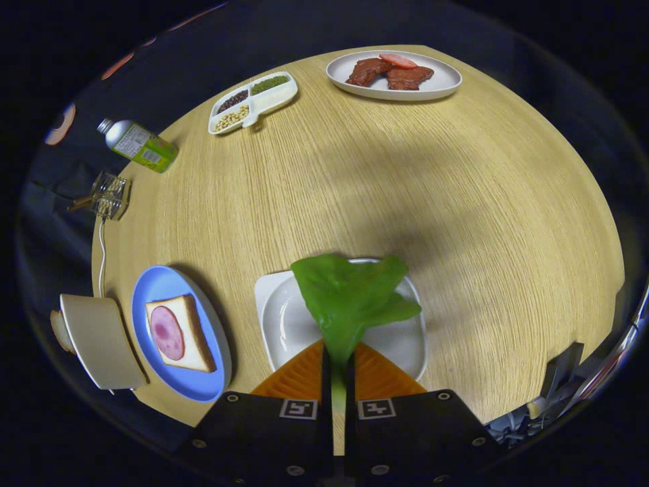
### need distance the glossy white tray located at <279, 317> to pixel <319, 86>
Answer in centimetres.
37.0 cm

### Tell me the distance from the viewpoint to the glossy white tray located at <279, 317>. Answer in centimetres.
19.7 cm

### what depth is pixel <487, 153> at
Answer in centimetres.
17.8 cm

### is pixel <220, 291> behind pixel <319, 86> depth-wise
no

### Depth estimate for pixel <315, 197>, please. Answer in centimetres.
22.0 cm

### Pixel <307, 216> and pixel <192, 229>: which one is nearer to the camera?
pixel <307, 216>

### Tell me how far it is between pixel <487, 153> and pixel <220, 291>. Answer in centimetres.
35.1 cm

